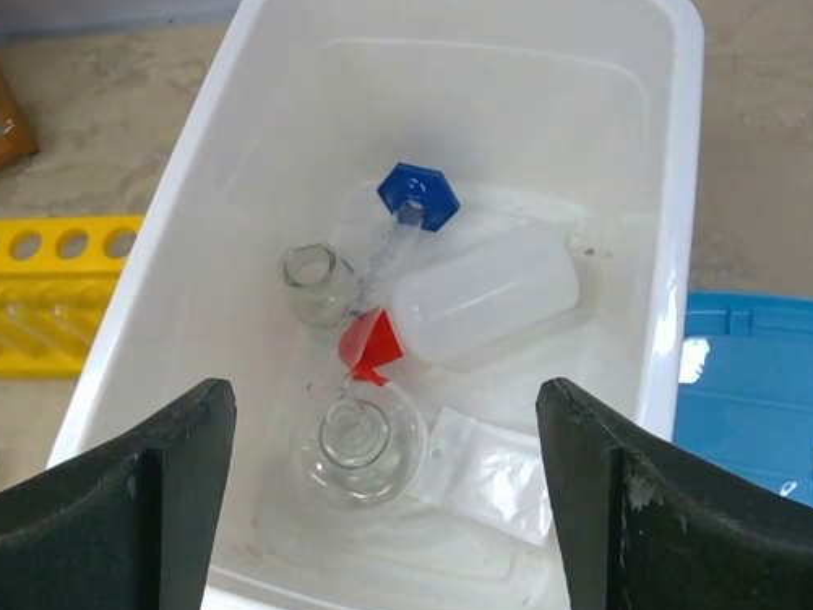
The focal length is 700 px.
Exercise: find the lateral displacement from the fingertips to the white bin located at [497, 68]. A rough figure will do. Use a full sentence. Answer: Lining my fingers up with the white bin located at [497, 68] takes a sideways move of 6 cm right.
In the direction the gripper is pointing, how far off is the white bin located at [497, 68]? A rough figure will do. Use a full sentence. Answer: The forward distance from the fingertips along the approach axis to the white bin located at [497, 68] is 28 cm.
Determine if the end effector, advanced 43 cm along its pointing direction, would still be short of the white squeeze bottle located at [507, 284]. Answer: no
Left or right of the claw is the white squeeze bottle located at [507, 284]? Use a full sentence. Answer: To line up with the white squeeze bottle located at [507, 284], the gripper must shift right.
